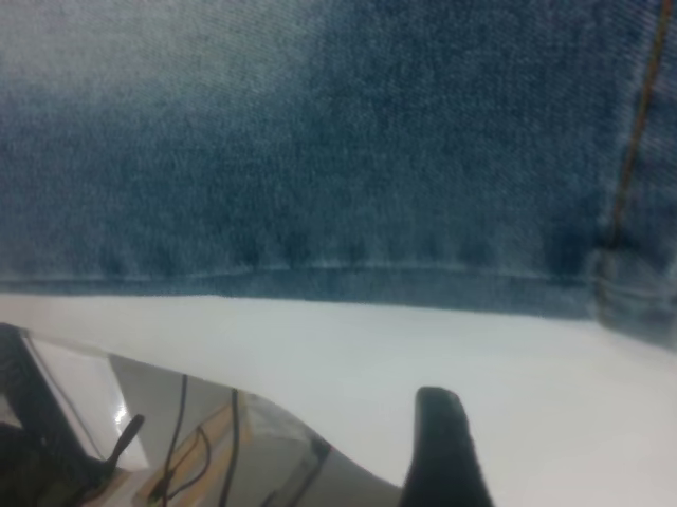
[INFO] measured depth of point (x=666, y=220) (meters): 0.132
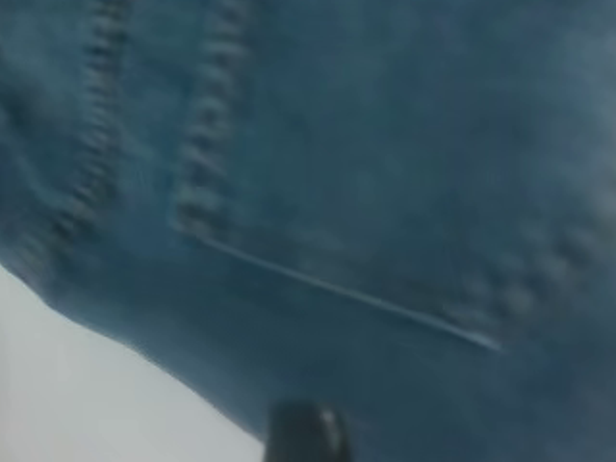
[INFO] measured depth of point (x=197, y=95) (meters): 0.331
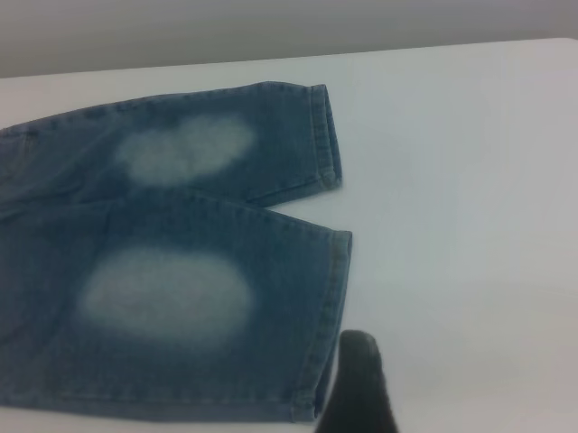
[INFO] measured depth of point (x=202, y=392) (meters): 0.444
